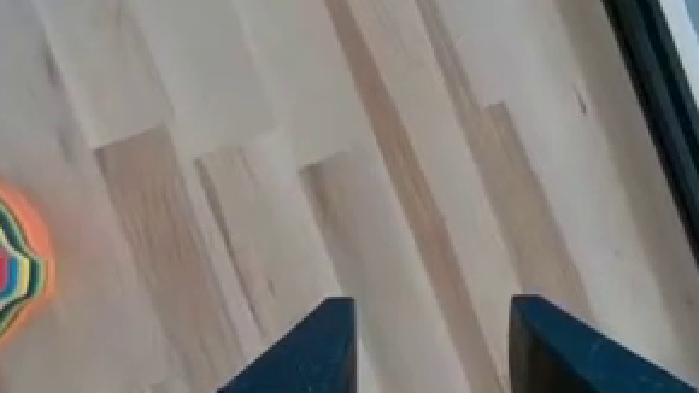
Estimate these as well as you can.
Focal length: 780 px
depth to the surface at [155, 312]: 15 inches
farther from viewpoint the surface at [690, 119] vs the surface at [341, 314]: the surface at [690, 119]
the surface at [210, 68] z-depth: 15 inches
